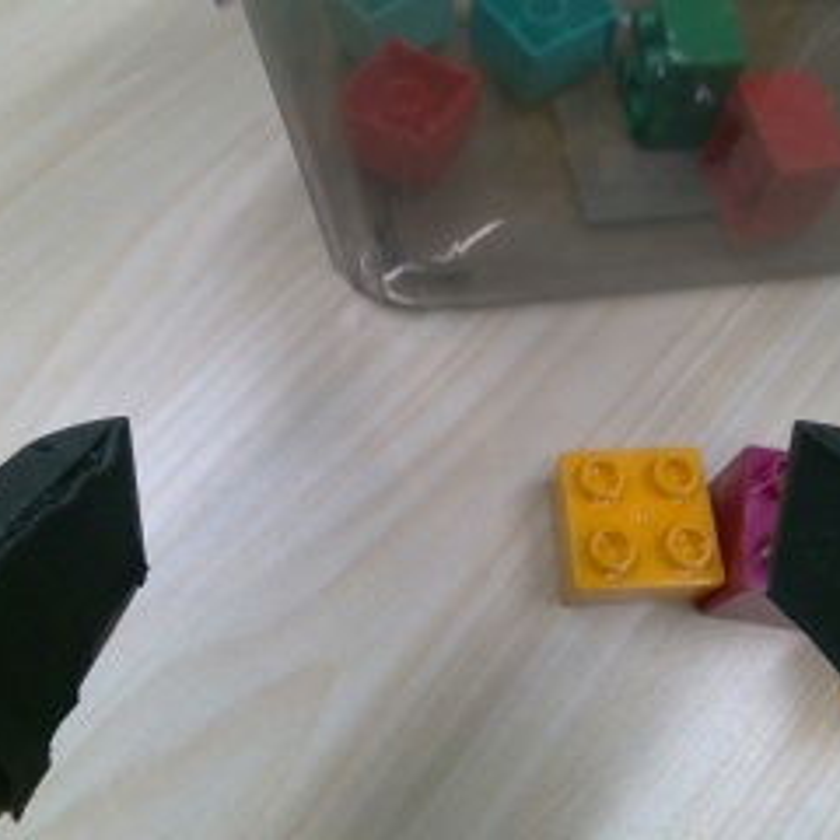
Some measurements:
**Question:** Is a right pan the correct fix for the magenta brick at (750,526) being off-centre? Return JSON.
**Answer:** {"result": "yes"}

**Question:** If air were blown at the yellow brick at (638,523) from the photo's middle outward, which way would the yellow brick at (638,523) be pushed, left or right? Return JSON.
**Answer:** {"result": "right"}

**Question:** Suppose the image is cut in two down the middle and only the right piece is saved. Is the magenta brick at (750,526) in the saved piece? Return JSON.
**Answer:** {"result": "yes"}

